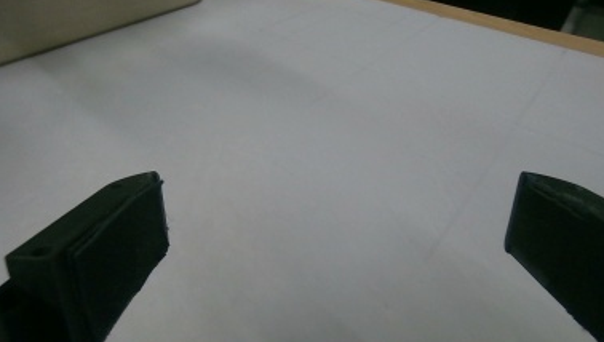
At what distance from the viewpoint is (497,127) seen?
0.228 m

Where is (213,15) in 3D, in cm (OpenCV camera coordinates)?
(-9.4, -16.6, 37.0)

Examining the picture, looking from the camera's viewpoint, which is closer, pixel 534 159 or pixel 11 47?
pixel 534 159

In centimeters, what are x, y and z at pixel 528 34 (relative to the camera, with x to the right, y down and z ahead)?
(23.8, -14.4, 36.0)

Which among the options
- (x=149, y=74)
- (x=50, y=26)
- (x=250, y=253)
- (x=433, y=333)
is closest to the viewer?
(x=433, y=333)

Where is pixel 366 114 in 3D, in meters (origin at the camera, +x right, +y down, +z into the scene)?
(0.044, -0.039, 0.238)

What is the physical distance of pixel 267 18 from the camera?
0.364 m

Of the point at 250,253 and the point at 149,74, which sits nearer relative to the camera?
the point at 250,253

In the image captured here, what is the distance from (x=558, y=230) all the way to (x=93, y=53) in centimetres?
35.3

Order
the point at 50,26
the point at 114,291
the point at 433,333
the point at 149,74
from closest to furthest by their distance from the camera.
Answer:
the point at 114,291 → the point at 433,333 → the point at 149,74 → the point at 50,26

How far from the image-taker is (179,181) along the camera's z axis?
19.2cm

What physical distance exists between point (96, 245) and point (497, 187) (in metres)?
0.191

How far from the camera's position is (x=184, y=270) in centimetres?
15.2

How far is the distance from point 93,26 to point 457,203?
1.139 feet

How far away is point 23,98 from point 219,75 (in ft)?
0.464

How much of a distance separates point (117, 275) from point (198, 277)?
86 millimetres

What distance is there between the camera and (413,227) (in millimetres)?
169

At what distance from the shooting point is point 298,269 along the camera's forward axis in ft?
0.502

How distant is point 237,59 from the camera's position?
296mm

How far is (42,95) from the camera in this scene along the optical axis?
0.843 ft

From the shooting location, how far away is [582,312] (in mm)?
68

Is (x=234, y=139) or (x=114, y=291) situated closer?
(x=114, y=291)

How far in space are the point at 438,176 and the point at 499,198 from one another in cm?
3.2
